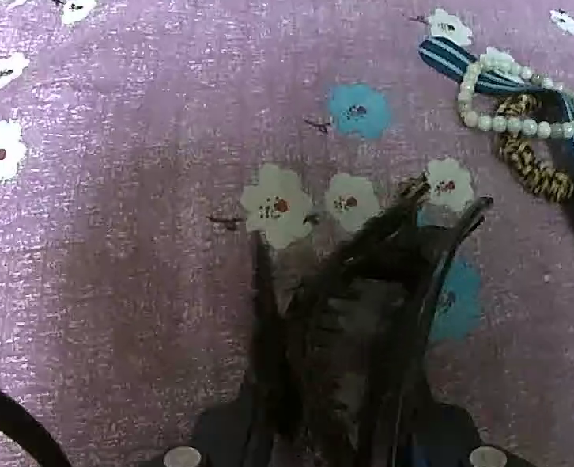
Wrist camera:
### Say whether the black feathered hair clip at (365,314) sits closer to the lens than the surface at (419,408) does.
No.

